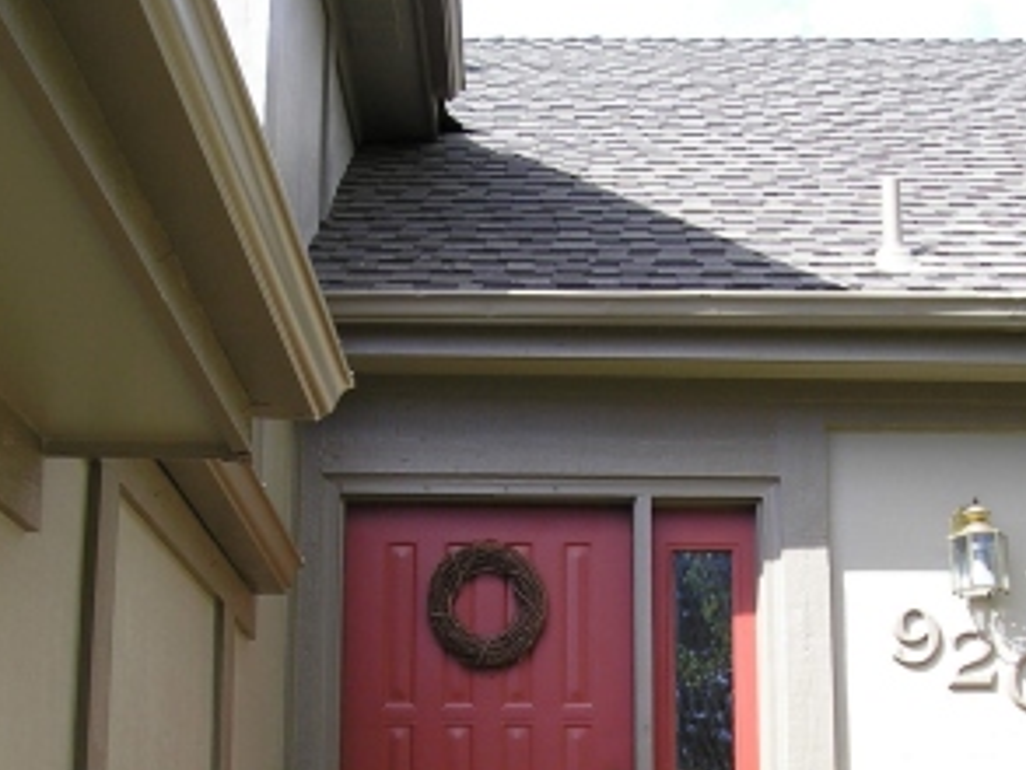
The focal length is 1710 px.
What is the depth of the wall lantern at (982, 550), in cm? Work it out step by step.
Opposite edges: (973, 499), (981, 602)
True size ≈ 32.3 cm
Size in the image = √((981 − 973)² + (602 − 499)²) = 103 px
Distance = focal length × true size / size in the image = 1710 × 32.3 / 103 = 536.2 cm
